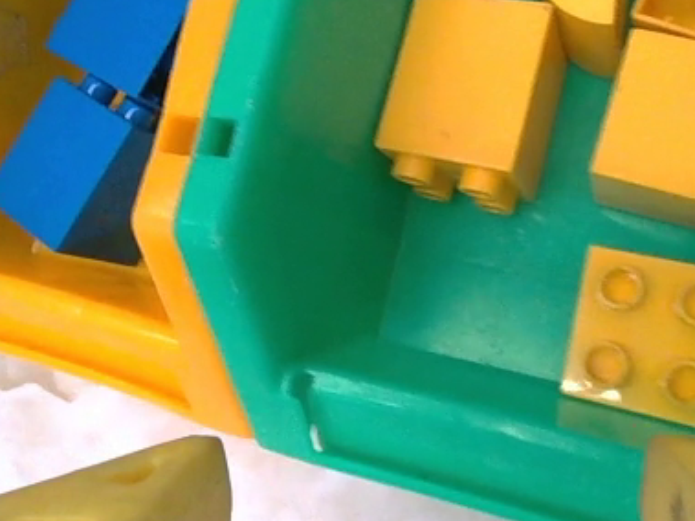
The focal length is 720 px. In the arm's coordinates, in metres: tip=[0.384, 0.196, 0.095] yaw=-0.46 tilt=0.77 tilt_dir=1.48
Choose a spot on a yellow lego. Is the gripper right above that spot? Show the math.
Yellow lego: pixel (474, 96)
Where the gripper would land: (507, 450)
Error right in the image ≈ -0.007 m
Error up in the image ≈ 0.072 m
Image right, in the arm's axes = (cos(yaw), sin(yaw)) = (cos(-0.46), sin(-0.46)) = (0.896, -0.444)
Image up, in the arm's axes = (-sin(yaw), cos(yaw)) = (0.444, 0.896)
Move = error right × image right + error up × image up = -0.007 × (0.896, -0.444) + 0.072 × (0.444, 0.896) = (0.026, 0.068) m
Target = tip + move = (0.384, 0.196) + (0.026, 0.068) = (0.410, 0.264) m
Length of the move = √(0.026² + 0.068²) = 0.073 m
Lined up (within 0.02 m)? 0.073 ≥ 0.02, so no
